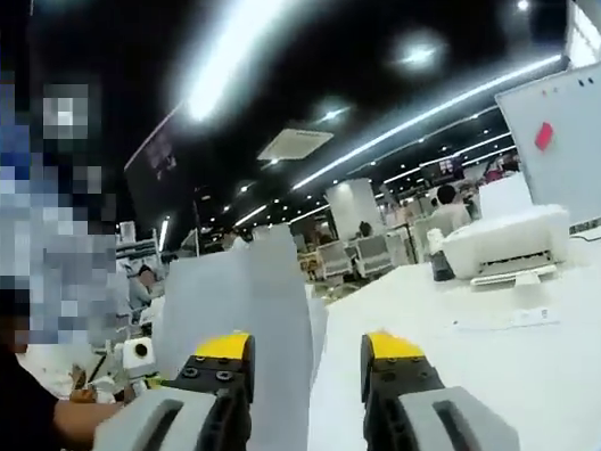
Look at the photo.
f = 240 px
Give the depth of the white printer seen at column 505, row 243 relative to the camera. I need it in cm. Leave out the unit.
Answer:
48.8
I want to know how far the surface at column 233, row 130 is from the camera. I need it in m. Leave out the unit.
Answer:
3.043
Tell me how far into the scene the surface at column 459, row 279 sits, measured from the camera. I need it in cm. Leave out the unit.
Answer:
63.4
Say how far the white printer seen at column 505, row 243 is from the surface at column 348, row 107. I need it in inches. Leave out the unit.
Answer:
126.7
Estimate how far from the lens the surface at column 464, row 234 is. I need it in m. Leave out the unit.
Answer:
0.610
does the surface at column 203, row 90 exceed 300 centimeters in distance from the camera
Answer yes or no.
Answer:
no
